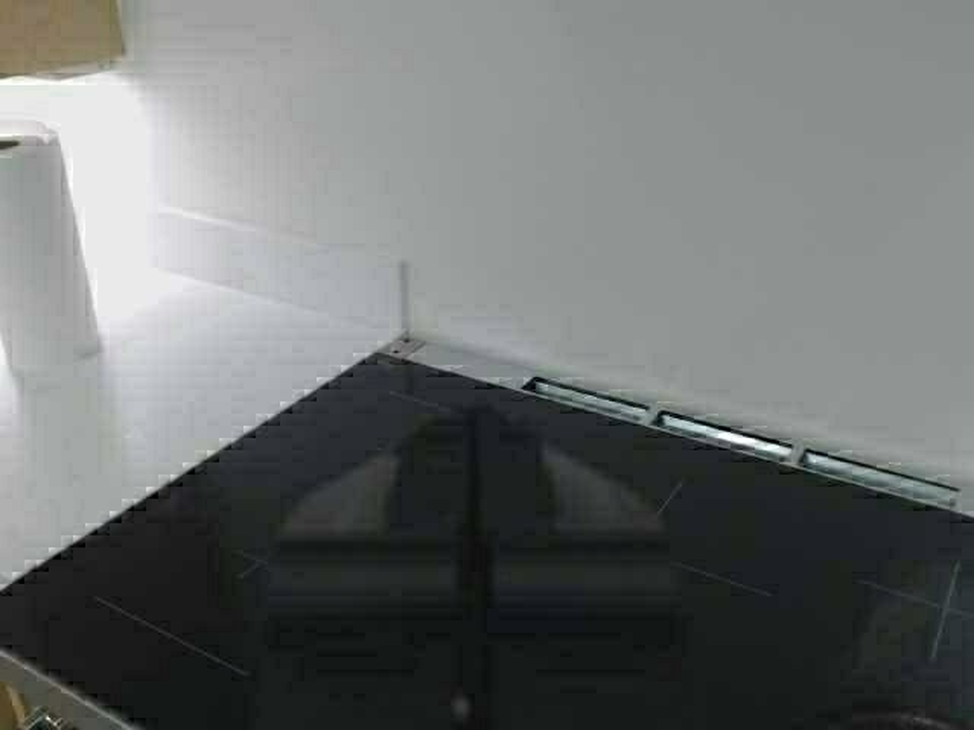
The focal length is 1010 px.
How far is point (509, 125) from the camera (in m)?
0.91
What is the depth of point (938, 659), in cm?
68.7
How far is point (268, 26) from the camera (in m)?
0.98
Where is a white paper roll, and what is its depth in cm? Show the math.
Location: (38, 251)
Edges: (47, 130), (47, 365)
Apparent size = 365 − 130 = 235 px
Actual size ≈ 23.4 cm
Distance from the camera = focal length × actual size ÷ apparent size = 1010 × 23.4 ÷ 235 = 100.6 cm
